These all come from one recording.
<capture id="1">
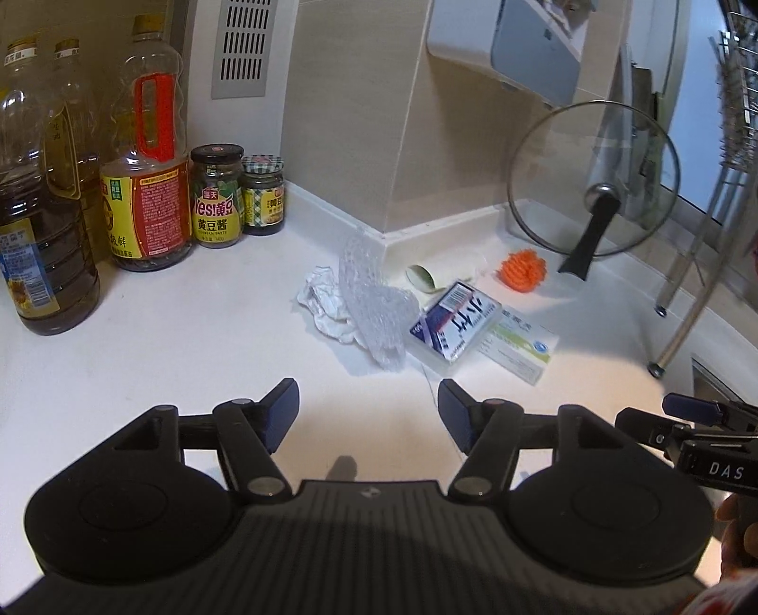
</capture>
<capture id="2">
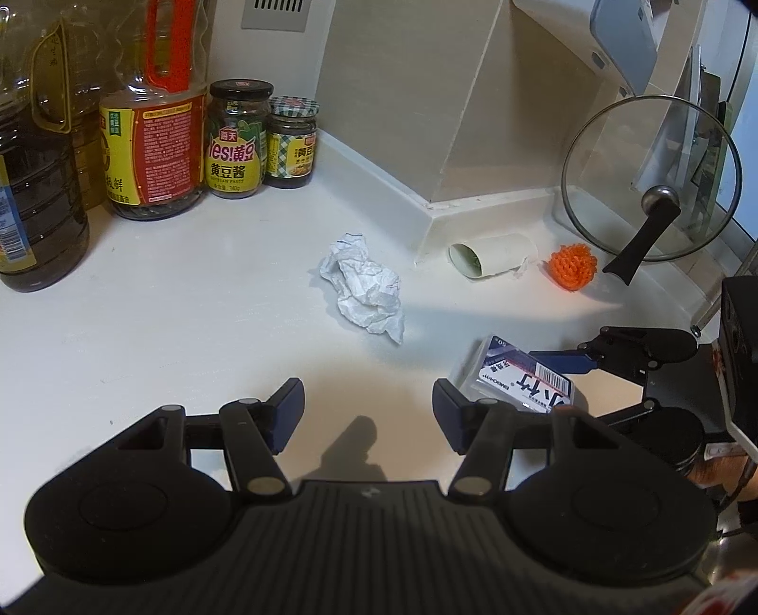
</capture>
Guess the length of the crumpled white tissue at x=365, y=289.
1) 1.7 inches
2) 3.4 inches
2
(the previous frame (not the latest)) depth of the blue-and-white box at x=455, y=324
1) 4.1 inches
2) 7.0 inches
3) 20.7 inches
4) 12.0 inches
4
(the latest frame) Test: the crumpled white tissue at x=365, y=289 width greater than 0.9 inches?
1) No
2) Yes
2
